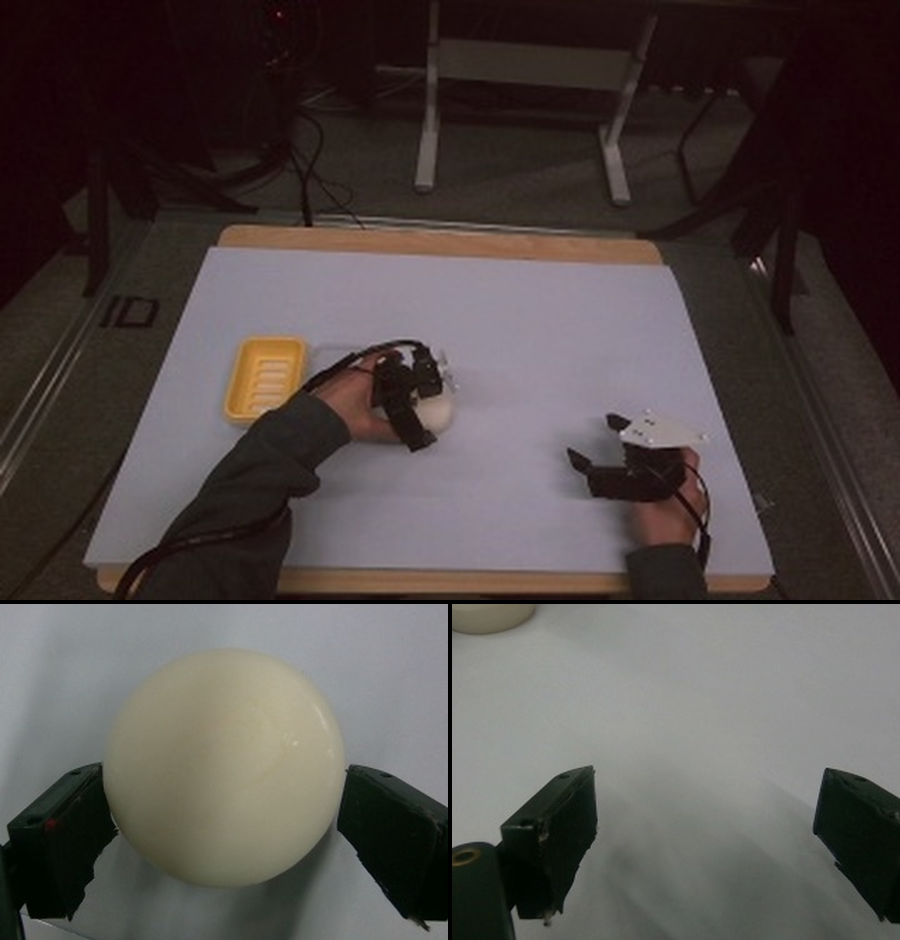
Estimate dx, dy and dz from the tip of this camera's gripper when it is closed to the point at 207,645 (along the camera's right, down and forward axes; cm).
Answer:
(-0.6, -5.4, 0.1)

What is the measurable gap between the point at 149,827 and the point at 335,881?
0.073 metres

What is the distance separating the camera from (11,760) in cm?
11.0

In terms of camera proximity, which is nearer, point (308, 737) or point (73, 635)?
point (308, 737)

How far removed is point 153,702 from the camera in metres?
0.079

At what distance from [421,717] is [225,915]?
9.9 cm

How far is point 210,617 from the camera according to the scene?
0.374 ft

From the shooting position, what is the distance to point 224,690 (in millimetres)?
78

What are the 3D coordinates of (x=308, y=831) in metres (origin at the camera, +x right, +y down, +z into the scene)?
(0.021, 0.015, 0.079)

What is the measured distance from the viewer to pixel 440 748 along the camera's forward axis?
112 millimetres

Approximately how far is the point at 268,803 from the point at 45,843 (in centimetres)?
5.1

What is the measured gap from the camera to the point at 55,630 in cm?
11.1

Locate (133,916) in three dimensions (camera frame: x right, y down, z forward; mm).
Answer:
(-34, 55, 111)

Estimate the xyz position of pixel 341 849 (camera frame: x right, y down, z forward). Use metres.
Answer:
(0.041, 0.028, 0.112)

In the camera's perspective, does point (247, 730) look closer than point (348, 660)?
Yes

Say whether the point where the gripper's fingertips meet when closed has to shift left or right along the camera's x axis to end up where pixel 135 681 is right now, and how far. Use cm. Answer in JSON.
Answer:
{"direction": "left", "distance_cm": 3.4}

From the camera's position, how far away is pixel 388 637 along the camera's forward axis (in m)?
0.114

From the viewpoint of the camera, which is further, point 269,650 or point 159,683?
point 269,650

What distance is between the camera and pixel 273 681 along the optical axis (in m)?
0.078

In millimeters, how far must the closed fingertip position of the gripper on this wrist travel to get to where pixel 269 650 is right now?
54

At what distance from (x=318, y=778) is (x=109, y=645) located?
0.296ft

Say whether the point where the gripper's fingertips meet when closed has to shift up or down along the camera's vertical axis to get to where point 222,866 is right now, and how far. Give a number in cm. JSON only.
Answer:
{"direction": "down", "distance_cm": 1.7}

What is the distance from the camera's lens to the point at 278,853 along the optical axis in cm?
7.8

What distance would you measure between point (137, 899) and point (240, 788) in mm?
67
